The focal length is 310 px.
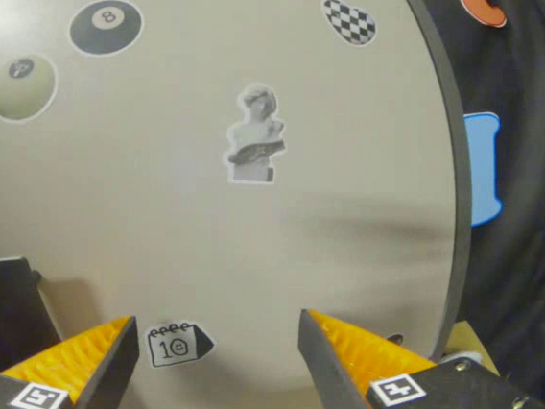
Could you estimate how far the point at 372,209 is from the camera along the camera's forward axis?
0.627 ft

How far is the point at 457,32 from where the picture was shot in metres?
0.627

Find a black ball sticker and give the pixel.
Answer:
(106, 26)

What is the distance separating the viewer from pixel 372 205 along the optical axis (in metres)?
0.191

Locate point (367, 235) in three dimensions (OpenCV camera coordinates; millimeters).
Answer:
(60, 22, 191)

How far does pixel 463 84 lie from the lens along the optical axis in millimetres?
680

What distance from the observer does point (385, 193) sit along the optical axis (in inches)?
7.63

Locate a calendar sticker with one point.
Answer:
(175,344)

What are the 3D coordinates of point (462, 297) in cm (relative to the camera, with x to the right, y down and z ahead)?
(66.0, 35.3, 88.3)

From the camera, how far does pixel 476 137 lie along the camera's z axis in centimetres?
72.2

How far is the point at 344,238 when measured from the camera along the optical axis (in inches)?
7.28

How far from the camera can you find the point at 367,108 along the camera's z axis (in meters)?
0.183

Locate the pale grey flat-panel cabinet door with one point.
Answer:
(212, 224)
